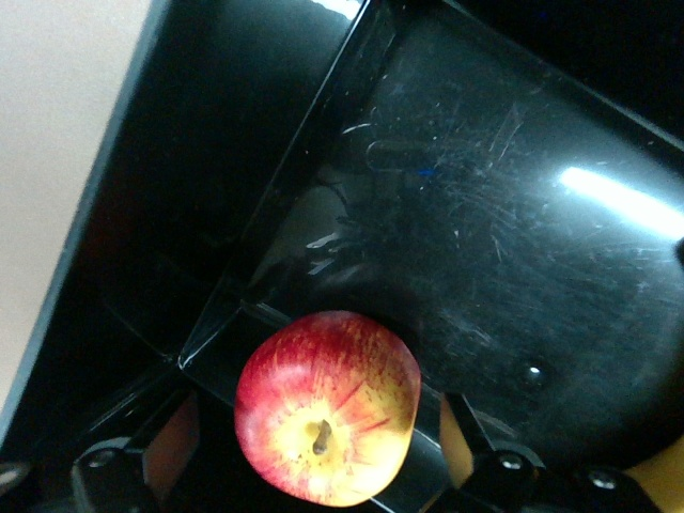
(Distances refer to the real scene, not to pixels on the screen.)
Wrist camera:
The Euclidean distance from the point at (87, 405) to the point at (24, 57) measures 176 millimetres.
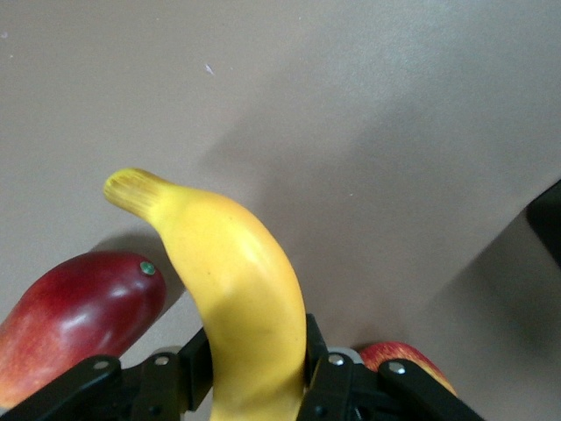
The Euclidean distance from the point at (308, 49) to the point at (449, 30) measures 95 millimetres.
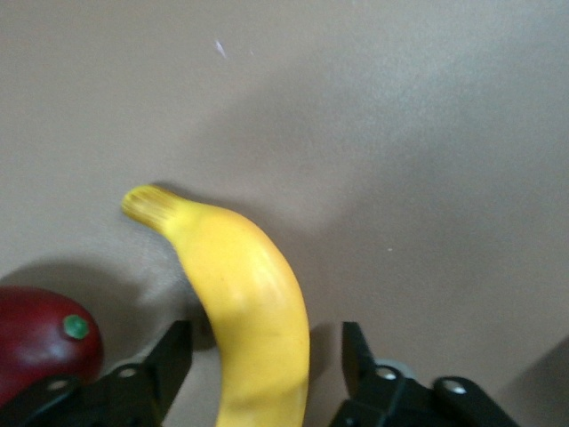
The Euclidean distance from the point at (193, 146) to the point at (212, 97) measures 25 millimetres.
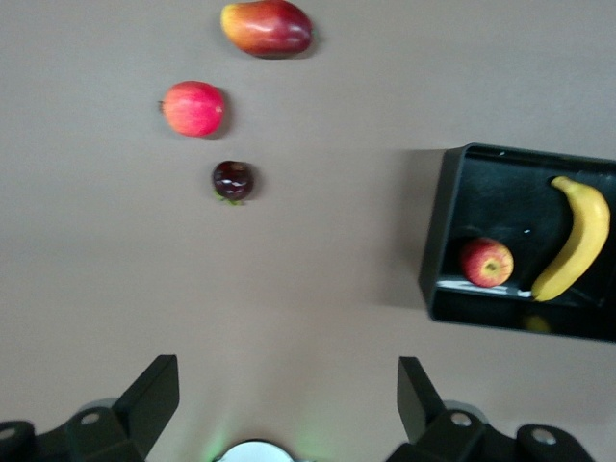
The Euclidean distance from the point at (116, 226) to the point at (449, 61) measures 568 millimetres.
